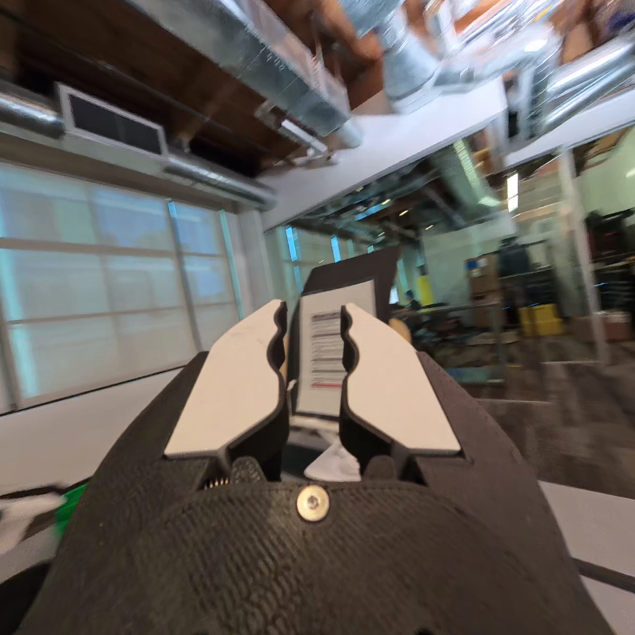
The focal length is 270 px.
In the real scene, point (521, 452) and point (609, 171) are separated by 5.05 m, point to point.
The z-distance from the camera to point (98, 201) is 2.69 m.
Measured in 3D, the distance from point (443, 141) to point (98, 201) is 3.38 m.
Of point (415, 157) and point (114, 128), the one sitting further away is point (415, 157).
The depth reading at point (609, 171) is 4.08 m.
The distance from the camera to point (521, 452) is 1.66 m.
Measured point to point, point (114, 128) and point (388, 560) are 2.96 m apart.
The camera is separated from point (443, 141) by 2.40 m.
